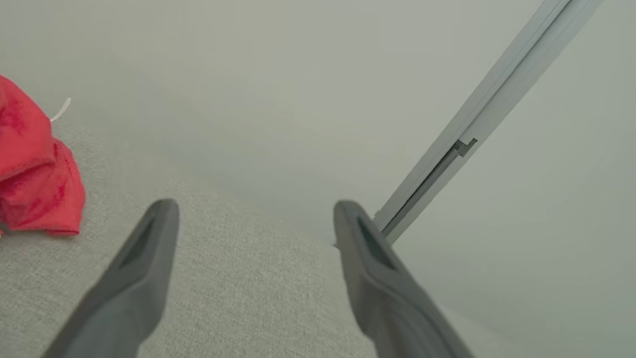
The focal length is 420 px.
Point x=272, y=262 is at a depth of 368 millimetres.
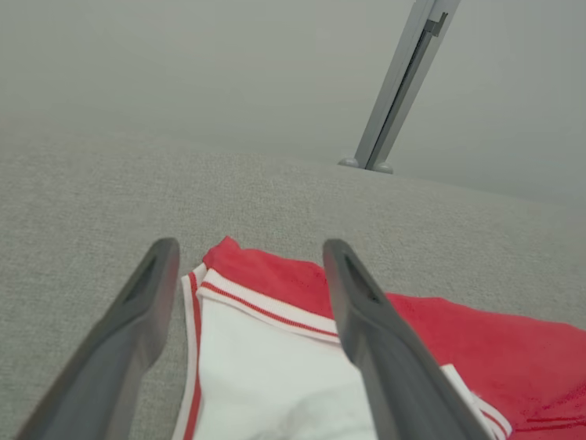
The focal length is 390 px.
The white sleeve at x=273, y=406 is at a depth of 170 millimetres.
